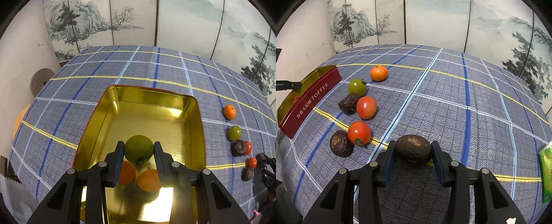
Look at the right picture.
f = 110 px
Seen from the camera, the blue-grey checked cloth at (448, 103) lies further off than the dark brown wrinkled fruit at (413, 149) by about 8 centimeters.
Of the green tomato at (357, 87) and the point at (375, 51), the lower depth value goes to the green tomato at (357, 87).
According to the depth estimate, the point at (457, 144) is 13 centimeters from the camera.
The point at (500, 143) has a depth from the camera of 12 centimeters.
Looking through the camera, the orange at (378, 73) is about 20 centimeters away.
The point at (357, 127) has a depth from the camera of 11 centimeters.
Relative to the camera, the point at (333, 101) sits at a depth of 18 centimeters.
